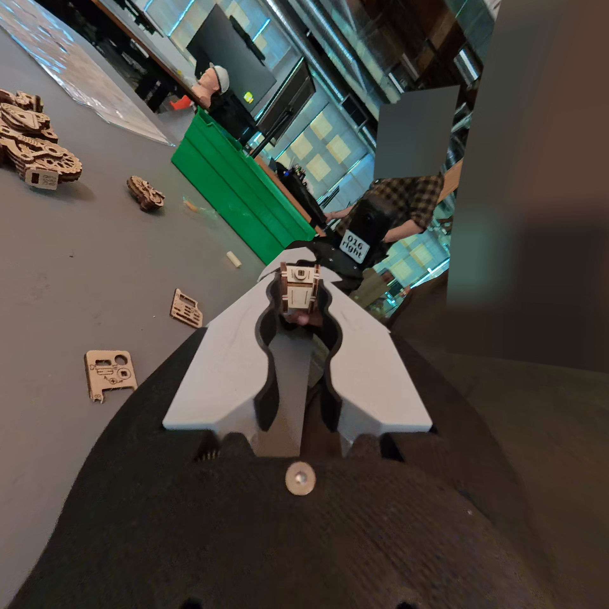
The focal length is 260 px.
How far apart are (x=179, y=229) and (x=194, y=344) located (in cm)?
27.9

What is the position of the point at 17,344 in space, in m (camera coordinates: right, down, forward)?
(-0.133, 0.018, 0.119)

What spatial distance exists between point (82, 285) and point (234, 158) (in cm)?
36.4

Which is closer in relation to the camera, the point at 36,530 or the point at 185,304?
the point at 36,530

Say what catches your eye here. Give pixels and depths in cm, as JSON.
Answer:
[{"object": "grey table", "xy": [66, 280], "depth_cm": 15.8}, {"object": "small pale wooden box-like assembly", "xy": [298, 288], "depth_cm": 14.0}, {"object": "green bin", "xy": [237, 191], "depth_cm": 45.7}]

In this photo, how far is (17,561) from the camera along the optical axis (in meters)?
0.082

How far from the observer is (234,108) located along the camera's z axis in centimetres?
280.0

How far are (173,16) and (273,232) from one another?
7.456 m

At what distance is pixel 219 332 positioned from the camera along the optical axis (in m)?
0.093

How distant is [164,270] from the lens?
24.1cm

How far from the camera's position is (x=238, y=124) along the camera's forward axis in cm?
289.7

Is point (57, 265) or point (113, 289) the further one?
point (113, 289)

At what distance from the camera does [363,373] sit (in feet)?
0.254

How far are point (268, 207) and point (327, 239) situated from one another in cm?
131.5

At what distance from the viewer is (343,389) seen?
0.238ft

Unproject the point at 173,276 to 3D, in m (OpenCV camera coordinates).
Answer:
(-0.126, -0.027, 0.246)

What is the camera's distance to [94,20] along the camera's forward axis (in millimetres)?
1686

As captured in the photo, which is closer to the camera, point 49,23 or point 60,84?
point 60,84
